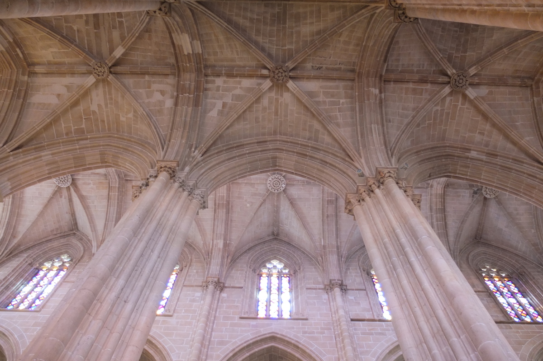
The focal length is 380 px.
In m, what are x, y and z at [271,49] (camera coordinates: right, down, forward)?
(-0.01, -4.16, 12.00)

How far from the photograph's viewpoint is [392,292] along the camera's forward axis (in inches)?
268

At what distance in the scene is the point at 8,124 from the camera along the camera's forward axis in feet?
35.7

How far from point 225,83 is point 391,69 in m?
5.28

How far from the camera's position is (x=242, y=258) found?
1485 cm

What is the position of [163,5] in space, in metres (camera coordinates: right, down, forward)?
(-2.94, -4.78, 10.28)

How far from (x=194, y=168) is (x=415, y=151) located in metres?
6.56

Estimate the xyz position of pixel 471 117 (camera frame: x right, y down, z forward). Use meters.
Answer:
(6.27, -1.98, 11.81)

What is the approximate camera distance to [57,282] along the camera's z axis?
13.5 metres

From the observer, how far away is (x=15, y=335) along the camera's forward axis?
36.7ft

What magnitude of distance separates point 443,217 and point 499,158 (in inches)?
165

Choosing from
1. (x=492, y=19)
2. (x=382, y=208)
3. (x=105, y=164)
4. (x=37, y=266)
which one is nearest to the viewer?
(x=492, y=19)

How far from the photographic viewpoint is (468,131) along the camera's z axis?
11.8m

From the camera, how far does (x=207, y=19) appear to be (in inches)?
438

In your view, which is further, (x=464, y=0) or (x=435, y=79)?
(x=435, y=79)

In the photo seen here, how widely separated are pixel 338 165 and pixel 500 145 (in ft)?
16.6

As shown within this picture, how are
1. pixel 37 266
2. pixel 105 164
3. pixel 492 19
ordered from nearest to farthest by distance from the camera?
pixel 492 19, pixel 105 164, pixel 37 266

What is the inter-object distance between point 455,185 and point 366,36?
7.34 meters

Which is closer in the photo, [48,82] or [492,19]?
[492,19]

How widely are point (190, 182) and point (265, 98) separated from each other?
161 inches

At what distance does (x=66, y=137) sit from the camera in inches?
443

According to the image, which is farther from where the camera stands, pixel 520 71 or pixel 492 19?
pixel 520 71

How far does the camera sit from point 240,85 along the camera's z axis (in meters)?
12.1
